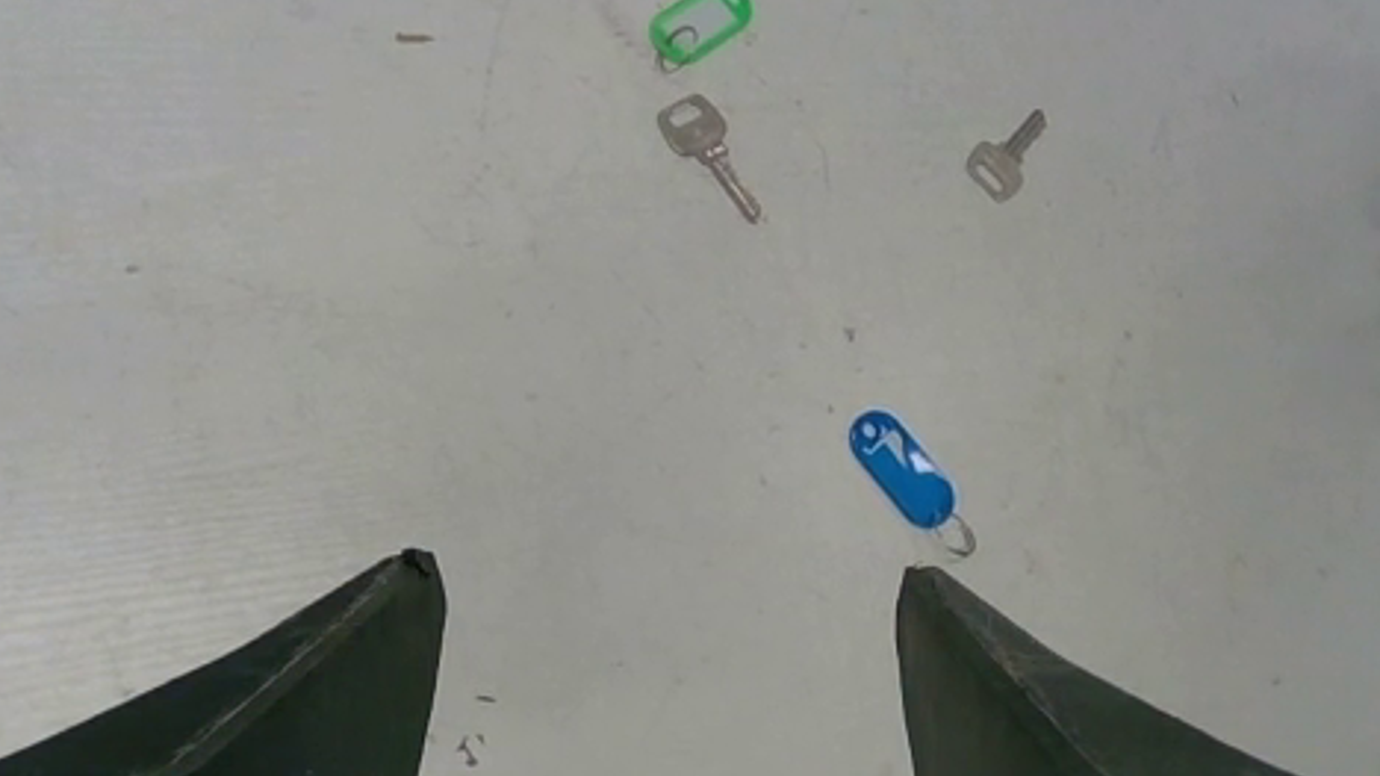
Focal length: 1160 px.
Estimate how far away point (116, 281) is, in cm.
33.9
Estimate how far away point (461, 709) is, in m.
0.34
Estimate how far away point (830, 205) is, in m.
0.44
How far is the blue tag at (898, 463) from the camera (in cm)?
41.9
